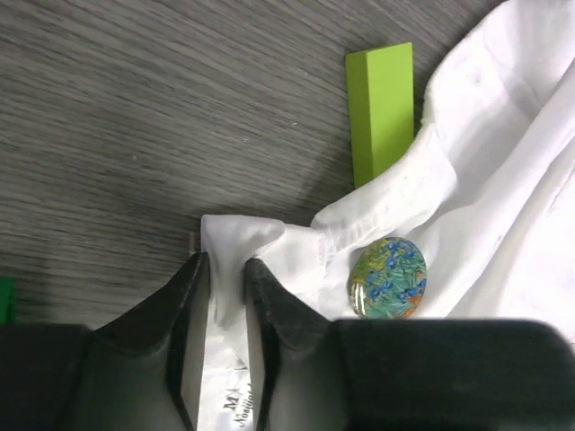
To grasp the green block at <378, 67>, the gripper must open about 0.028 m.
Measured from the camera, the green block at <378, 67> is 0.152 m away.
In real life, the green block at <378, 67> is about 0.049 m long.
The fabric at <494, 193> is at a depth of 0.187 m.
